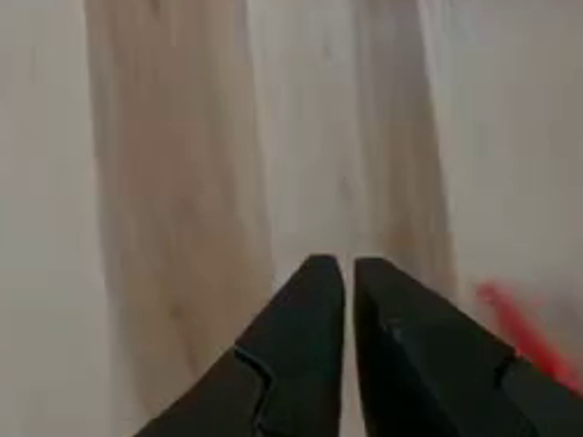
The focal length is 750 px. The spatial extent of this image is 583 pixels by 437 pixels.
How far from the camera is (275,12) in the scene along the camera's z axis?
0.20 metres

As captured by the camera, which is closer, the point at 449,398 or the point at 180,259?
the point at 449,398

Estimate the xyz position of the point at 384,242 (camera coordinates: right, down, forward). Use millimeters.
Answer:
(23, 6, 189)

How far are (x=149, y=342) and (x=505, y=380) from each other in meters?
0.14

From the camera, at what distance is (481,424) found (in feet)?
0.21

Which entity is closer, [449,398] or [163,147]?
[449,398]

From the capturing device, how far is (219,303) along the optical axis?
0.630 ft

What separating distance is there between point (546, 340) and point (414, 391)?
11.9 centimetres

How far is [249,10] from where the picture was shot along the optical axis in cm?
19.7

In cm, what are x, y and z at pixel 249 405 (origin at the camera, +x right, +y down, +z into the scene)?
(-0.4, 1.6, 6.5)

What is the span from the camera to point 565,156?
0.18 meters

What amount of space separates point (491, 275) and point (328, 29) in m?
0.07

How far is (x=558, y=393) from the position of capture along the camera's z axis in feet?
0.22

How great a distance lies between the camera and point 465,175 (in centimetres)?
18.8

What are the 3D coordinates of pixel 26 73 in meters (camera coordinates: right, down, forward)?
(-0.073, -0.040, 0.202)

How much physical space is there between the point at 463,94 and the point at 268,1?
5.6 cm

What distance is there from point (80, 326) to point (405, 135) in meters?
0.10

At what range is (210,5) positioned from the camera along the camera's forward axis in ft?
0.65

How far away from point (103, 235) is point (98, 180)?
1.5cm

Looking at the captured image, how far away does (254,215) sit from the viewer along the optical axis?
0.19 meters

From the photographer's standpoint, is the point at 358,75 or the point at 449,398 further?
the point at 358,75
